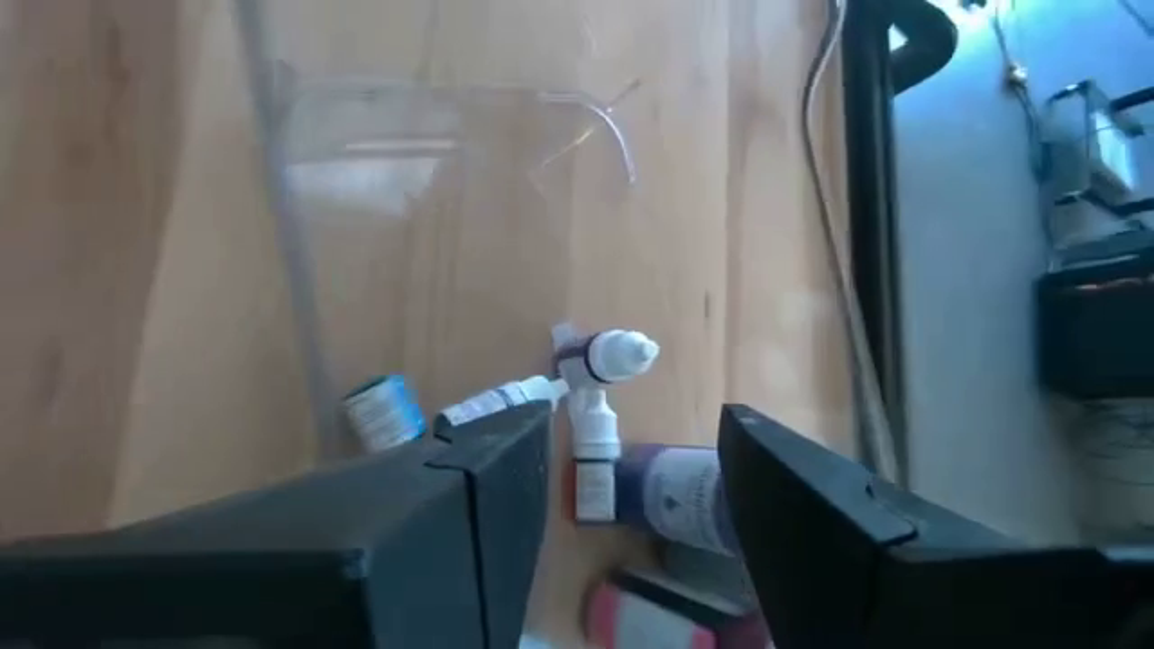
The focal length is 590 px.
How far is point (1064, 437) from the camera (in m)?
2.211
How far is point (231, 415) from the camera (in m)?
0.169
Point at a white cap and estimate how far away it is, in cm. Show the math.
Pixel: (622, 350)
Edges: (588, 356), (657, 356)
Size in the image = 657 - 588 = 69 px
Actual size: about 2.5 cm
Distance = focal length * actual size / size in the image = 590 * 2.5 / 69 = 21.4 cm
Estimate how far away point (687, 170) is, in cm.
27.6
